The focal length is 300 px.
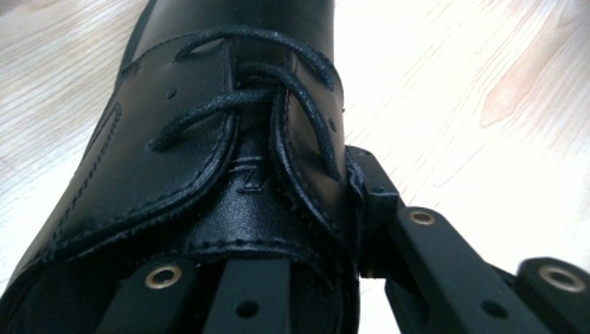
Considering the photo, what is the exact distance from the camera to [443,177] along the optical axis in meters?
0.193

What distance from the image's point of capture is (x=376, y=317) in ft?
0.549

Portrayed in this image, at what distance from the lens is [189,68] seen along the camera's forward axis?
8.4 centimetres

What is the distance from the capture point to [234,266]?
6.0 cm

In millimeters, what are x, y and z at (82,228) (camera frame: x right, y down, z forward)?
(-43, 13, 61)

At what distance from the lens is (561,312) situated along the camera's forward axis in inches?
1.99

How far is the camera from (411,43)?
0.204 m

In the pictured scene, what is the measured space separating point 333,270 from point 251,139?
36mm

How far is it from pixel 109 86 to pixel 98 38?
0.027m

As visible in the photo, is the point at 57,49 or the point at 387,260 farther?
the point at 57,49

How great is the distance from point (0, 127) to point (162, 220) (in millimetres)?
138

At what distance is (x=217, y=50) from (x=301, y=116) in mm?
31

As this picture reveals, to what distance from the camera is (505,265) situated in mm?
193

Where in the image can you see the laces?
(241, 98)

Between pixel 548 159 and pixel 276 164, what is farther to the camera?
pixel 548 159

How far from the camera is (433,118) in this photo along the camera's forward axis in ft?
0.651

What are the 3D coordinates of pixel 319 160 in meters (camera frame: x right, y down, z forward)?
(0.006, -0.002, 0.077)

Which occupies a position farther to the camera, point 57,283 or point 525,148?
point 525,148
